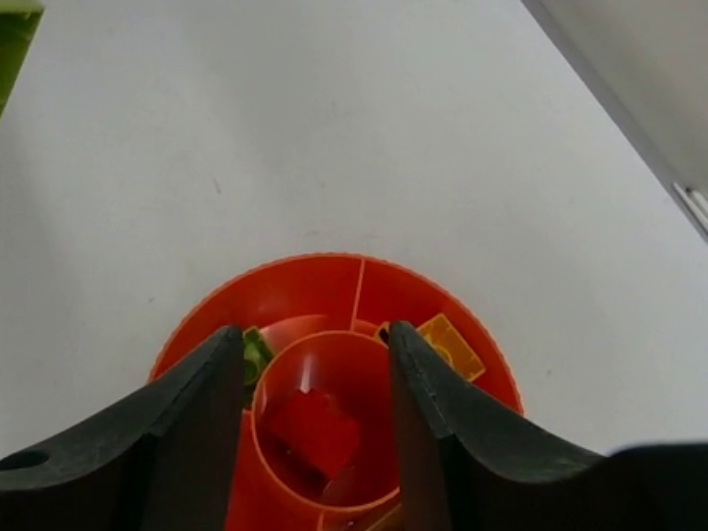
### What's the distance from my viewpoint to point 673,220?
Somewhere near 41.5 cm.

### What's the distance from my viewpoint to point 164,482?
Somewhere near 8.0 cm.

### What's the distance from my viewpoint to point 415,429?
Somewhere near 9.5 cm.

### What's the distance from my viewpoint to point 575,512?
Somewhere near 4.0 cm.

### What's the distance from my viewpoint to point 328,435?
Somewhere near 24.2 cm.

